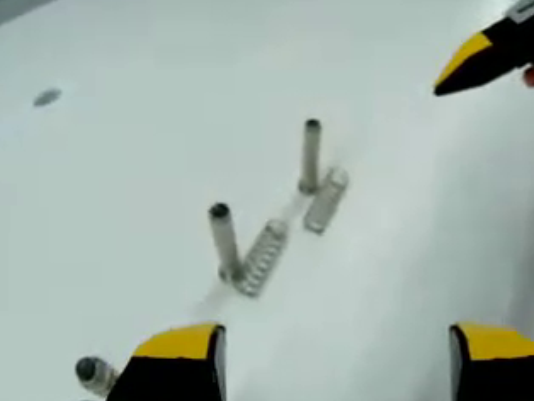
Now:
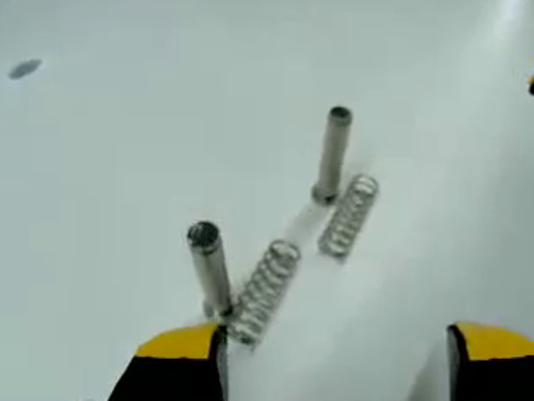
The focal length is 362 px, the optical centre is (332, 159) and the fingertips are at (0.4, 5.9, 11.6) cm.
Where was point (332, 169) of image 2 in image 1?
[310, 167]
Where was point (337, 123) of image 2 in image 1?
[312, 131]
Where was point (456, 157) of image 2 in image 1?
[418, 151]
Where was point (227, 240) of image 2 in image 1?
[234, 217]
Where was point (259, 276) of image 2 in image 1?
[258, 247]
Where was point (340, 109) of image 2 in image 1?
[314, 121]
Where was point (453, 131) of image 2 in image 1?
[416, 129]
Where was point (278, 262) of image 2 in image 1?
[272, 236]
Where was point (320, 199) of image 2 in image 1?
[303, 189]
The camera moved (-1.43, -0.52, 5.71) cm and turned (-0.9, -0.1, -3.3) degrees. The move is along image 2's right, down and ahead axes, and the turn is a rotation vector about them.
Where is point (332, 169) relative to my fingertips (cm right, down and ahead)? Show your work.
Match in image 1: (310, 167)
Lens distortion: small
Corrected for the turn = (310, 167) rotated by (0.9, 0.1, 3.3) degrees = (310, 160)
Disparity in x = 310 - 332 = -22 px
Pixels from centre = 310 - 332 = -22 px
Depth = (focal length × move right - pixels from centre × move ahead) / disparity = (362 × (-1.43) - (-22) × 5.71) / (-22) = (-517.66 - (-125.62)) / (-22) = -392.04 / (-22) = 17.8 cm
Right of the camera = (x - centre x) × depth / focal length = (332 - 332) × 17.8 / 362 = 0.0 cm
Down from the camera = (y - centre y) × depth / focal length = (169 - 159) × 17.8 / 362 = 0.5 cm
Offset = (right, down, depth) - fingertips = (0.0, 0.5, 17.8) - (0.4, 5.9, 11.6) = (-0.4, -5.4, 6.2) cm
Would the fingertips close on that exact spot? no
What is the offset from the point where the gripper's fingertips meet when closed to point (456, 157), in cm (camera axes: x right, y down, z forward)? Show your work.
Match in image 1: (418, 151)
Lens distortion: too large to triangulate
Depth by eye ≈ 25.0 cm
Right of the camera ≈ 8.9 cm
Down from the camera ≈ -0.2 cm
Offset = (right, down, depth) - fingertips = (8.9, -0.2, 25.0) - (0.4, 5.9, 11.6) = (8.5, -6.1, 13.4) cm
Would the fingertips close on that exact spot? no
